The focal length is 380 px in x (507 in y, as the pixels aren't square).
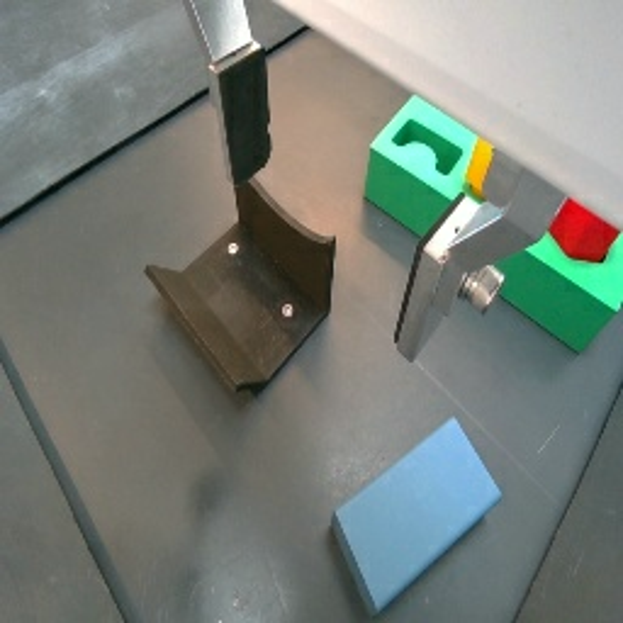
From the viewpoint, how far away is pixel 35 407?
302 mm

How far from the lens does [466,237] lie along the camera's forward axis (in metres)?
0.100

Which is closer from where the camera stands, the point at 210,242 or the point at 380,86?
the point at 210,242

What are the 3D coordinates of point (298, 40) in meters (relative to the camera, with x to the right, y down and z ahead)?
(-0.009, -0.294, 0.546)

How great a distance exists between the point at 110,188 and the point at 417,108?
0.334m

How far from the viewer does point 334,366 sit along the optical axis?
1.051 ft

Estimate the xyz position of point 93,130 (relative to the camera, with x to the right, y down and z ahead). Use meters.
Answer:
(-0.234, -0.151, 0.418)

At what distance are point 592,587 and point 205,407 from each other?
0.270 metres

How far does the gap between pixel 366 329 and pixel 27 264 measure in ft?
1.074

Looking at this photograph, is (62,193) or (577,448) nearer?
(577,448)

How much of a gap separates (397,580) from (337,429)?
0.094 meters

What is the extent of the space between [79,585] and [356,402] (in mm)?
208

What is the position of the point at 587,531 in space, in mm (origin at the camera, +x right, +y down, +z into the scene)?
(185, 108, 246)

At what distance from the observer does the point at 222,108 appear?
0.150 m

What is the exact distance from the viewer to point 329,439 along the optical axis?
0.961 feet

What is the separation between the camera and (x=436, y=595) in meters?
0.248

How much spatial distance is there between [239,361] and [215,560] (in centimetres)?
10.7

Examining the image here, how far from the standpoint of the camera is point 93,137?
418mm

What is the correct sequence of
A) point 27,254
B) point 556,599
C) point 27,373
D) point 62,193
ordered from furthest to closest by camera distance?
1. point 62,193
2. point 27,254
3. point 27,373
4. point 556,599

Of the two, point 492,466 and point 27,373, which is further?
point 27,373

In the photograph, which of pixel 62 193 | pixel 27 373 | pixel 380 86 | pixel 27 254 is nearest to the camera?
pixel 27 373

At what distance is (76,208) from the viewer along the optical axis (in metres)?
0.397

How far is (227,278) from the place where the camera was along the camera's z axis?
1.150 ft
